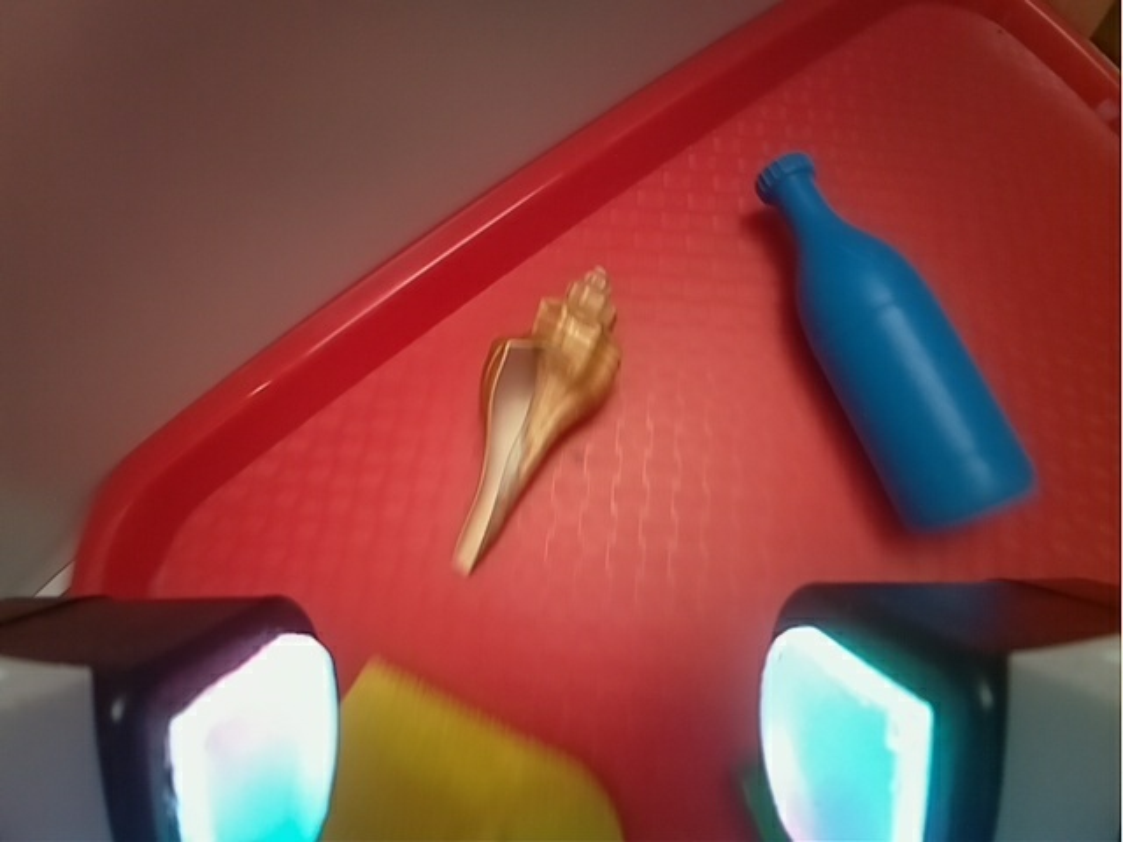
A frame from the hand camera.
If the camera had to dodge the tray seen at (x=737, y=546), which way should it dodge, left or right? Answer: Left.
Counting pixel columns from the left edge, does the shell sit in a higher-numbered column than the bottle seen at (x=904, y=369)? Answer: No.
Wedging a spacer between the shell and the bottle seen at (x=904, y=369), should it be placed just right or left of the shell in the image? Answer: Right.
